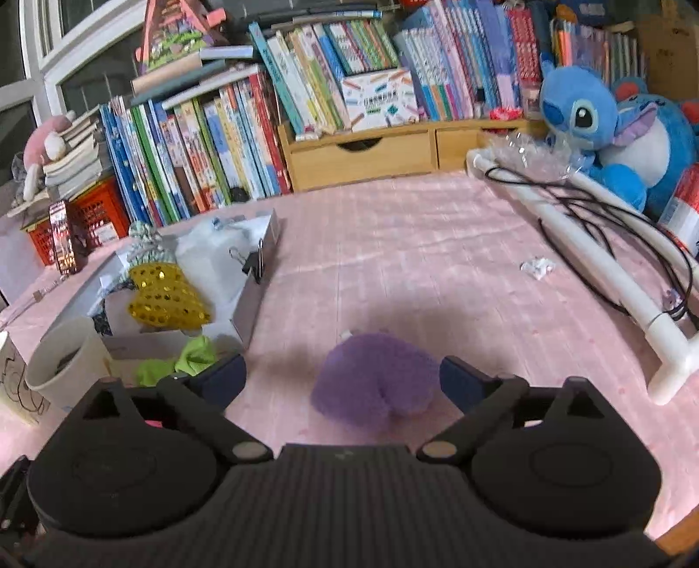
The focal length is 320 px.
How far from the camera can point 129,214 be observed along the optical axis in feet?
1.87

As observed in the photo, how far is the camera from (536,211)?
11.98 inches

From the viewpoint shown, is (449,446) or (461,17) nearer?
(449,446)

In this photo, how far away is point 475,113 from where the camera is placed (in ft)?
1.57

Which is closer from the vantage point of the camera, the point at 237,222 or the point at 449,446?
the point at 449,446

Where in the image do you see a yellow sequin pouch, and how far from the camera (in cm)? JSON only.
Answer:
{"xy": [166, 297], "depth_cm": 26.8}

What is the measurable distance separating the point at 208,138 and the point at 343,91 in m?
0.27

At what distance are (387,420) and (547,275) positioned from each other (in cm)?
20.2

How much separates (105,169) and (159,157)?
0.393 feet

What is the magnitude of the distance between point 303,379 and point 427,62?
50.3 cm

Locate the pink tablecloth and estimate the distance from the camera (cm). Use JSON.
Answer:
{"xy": [415, 271], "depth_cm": 30.5}

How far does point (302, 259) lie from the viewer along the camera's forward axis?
36.5 cm

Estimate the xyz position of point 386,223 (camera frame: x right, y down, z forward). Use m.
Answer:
(0.051, -0.068, 0.398)

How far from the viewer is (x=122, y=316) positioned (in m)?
0.27

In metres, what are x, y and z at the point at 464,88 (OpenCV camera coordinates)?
(0.206, -0.326, 0.468)

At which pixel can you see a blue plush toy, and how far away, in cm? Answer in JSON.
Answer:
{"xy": [581, 117], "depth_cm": 31.7}

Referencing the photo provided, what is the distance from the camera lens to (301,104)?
0.53m

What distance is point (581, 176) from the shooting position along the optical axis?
0.33 m

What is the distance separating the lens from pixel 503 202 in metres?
0.39

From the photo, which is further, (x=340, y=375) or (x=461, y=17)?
(x=461, y=17)

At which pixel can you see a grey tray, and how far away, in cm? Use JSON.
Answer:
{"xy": [258, 288], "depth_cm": 31.1}

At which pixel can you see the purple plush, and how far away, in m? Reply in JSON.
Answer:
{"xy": [375, 380], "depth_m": 0.182}

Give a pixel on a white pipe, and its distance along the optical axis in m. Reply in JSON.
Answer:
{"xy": [593, 261], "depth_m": 0.213}
